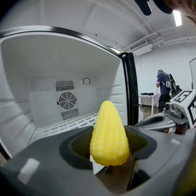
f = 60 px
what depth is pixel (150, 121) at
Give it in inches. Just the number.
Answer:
5.0
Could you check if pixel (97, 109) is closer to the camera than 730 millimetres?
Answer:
yes
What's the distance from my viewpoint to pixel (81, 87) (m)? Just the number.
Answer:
0.333
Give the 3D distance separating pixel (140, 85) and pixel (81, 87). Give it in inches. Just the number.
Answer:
147.4
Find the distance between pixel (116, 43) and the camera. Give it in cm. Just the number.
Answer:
221.5
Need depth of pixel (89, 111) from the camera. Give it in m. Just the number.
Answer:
0.363
